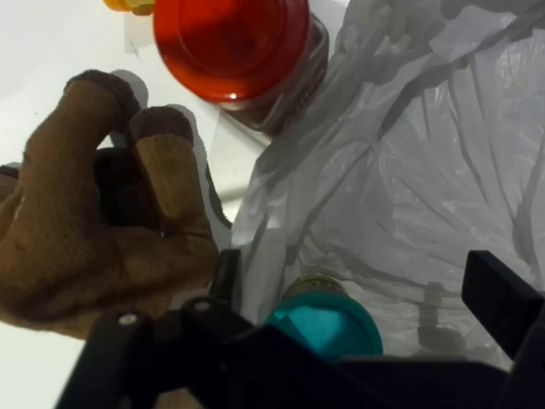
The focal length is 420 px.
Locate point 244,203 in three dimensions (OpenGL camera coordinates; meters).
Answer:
(-0.015, 0.001, -0.219)

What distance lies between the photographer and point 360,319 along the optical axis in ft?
0.570

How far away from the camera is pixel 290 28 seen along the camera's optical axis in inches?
4.35

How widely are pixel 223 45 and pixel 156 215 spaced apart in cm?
11.3

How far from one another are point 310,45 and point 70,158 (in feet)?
0.351

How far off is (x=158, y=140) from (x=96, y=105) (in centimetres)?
3.0

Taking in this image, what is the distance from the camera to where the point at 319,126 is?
0.695 feet

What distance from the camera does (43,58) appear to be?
230 millimetres

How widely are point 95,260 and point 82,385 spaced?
75 millimetres

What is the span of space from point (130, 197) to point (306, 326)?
0.346ft

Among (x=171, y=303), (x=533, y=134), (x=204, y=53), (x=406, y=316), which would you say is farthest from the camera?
(x=406, y=316)

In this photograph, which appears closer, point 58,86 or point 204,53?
point 204,53

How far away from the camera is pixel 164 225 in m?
0.198

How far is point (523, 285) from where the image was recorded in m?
0.128

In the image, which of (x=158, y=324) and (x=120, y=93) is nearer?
(x=158, y=324)

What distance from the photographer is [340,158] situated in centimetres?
21.5

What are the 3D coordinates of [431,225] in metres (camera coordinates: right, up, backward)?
(0.081, -0.011, -0.212)

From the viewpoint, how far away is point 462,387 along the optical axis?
8.7 centimetres

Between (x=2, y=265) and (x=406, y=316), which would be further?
(x=406, y=316)

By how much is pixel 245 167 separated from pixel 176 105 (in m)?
0.050

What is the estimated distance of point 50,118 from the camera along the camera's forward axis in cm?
17.7

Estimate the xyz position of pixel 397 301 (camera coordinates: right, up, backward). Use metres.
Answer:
(0.066, -0.051, -0.218)

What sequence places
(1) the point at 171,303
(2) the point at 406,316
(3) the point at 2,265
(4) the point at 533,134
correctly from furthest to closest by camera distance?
(2) the point at 406,316 → (4) the point at 533,134 → (1) the point at 171,303 → (3) the point at 2,265
